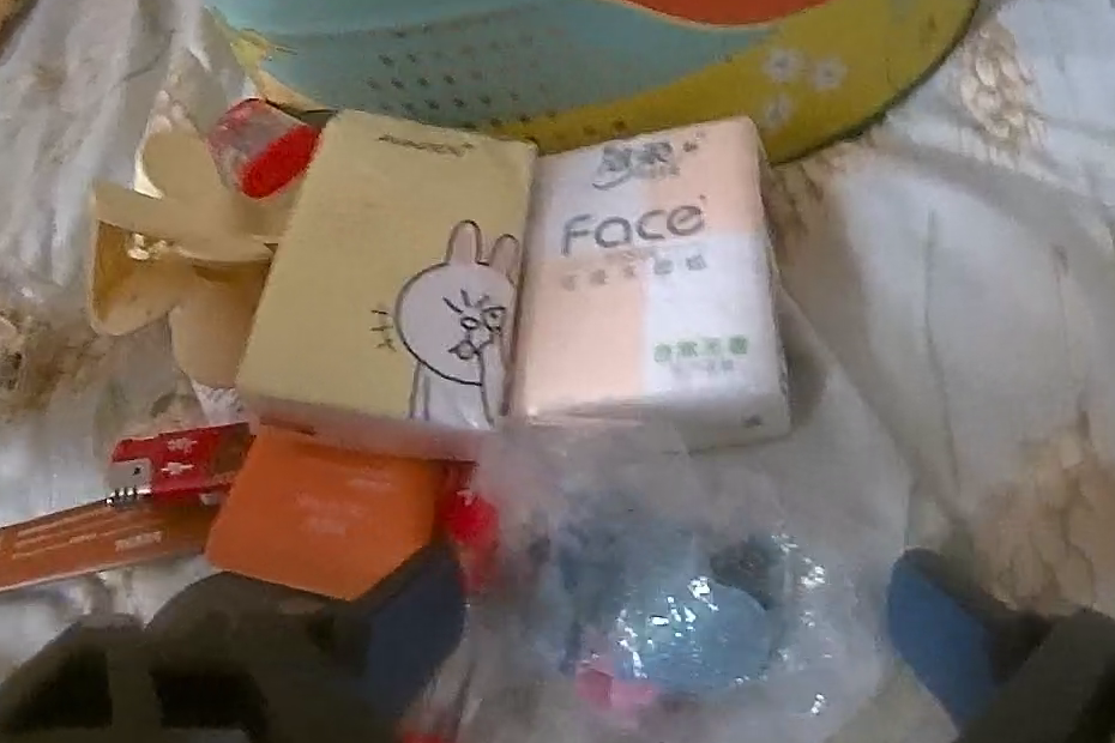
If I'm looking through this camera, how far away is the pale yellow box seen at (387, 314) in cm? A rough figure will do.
17
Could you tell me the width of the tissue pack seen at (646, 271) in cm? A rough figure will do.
5
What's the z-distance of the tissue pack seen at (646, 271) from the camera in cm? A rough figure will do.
18
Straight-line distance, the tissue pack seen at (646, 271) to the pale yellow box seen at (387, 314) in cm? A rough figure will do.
5
